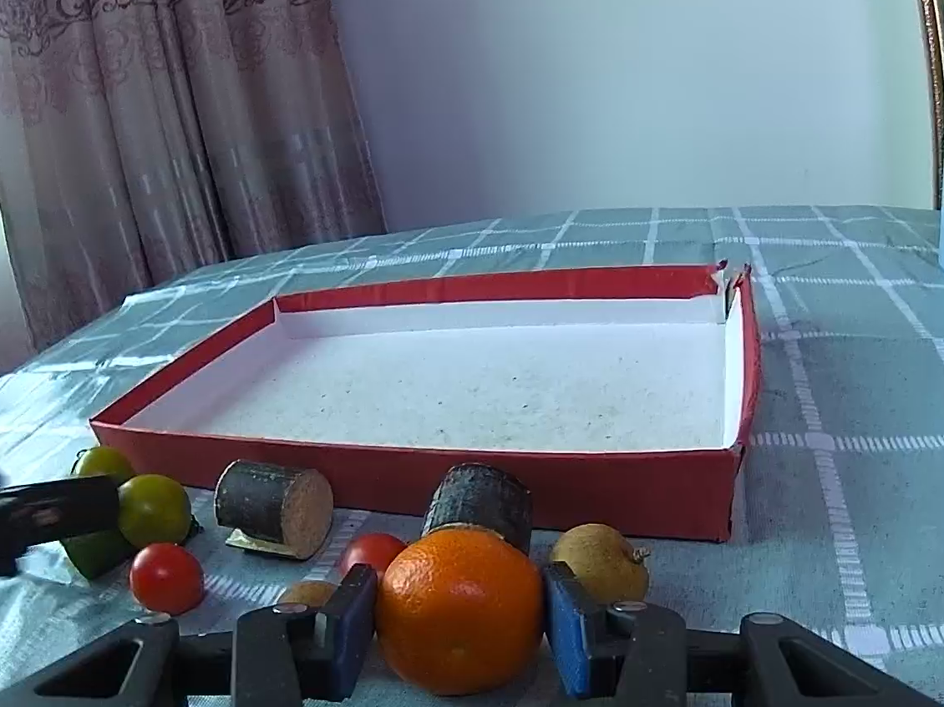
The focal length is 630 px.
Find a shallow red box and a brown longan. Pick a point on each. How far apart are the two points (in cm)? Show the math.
Shallow red box: at (521, 381), depth ≈ 31.6 cm
Brown longan: at (601, 560), depth ≈ 14.8 cm
Difference in the image plane ≈ 5.7 cm
Depth difference = 31.6 - 14.8 = 16.8 cm
Total distance = √(difference in the image plane² + depth difference²) = √(5.7² + 16.8²) = 17.7 cm
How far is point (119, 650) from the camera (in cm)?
7.7
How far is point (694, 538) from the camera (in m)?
0.194
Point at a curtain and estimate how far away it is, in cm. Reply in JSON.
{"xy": [157, 83], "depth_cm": 91.4}
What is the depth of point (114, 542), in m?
0.233
